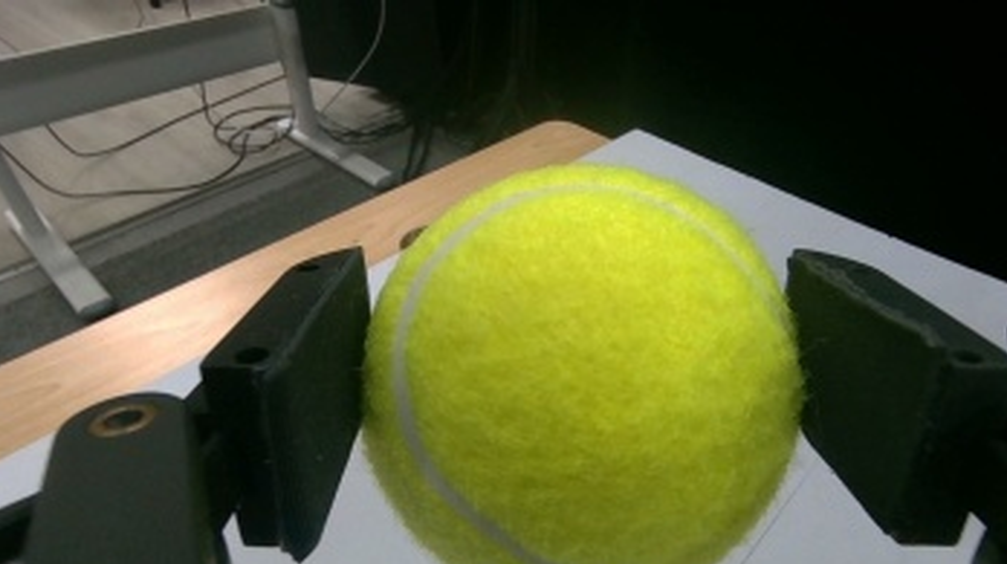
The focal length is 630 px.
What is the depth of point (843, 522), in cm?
30.9
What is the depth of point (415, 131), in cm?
205.2
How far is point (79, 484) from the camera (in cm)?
6.3
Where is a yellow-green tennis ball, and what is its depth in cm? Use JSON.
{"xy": [583, 383], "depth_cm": 8.3}
